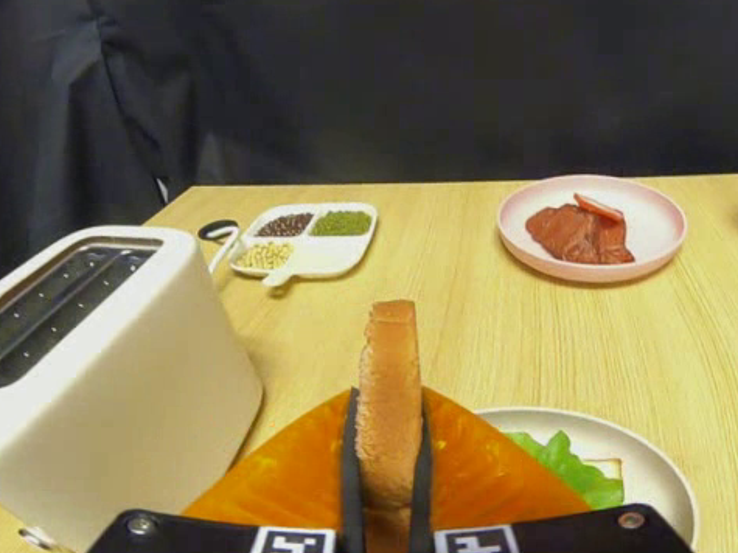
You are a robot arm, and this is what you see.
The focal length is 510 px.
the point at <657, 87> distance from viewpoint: 603 millimetres
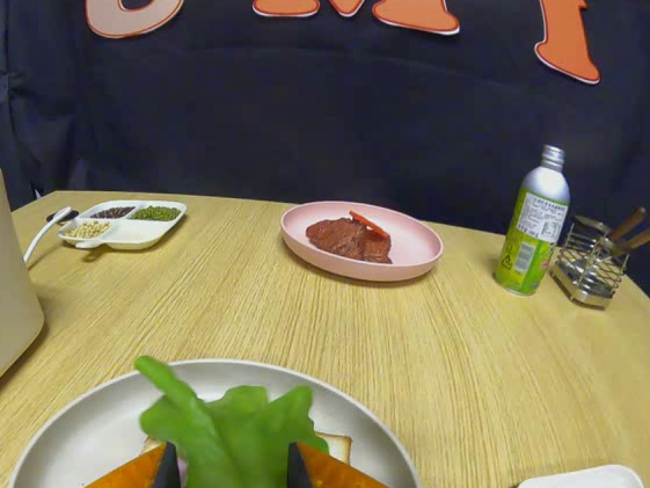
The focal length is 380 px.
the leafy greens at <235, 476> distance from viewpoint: 117 millimetres
